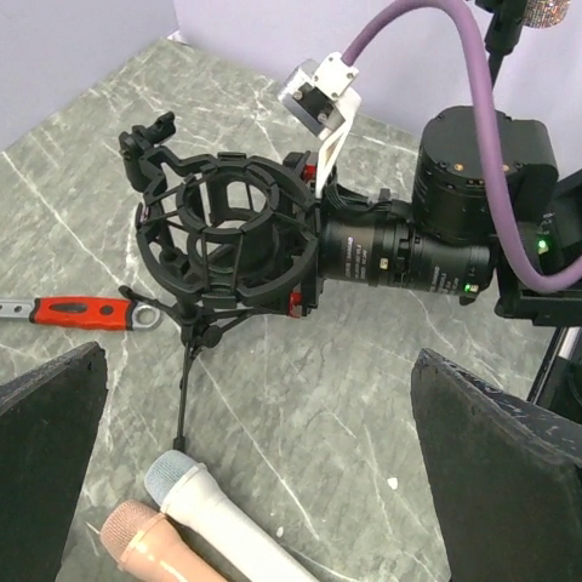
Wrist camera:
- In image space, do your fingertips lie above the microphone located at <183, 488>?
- Yes.
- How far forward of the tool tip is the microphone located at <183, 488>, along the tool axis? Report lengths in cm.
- 6.0 cm.
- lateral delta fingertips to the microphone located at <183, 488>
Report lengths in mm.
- Left: 71 mm.
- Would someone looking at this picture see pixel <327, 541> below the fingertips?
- Yes.
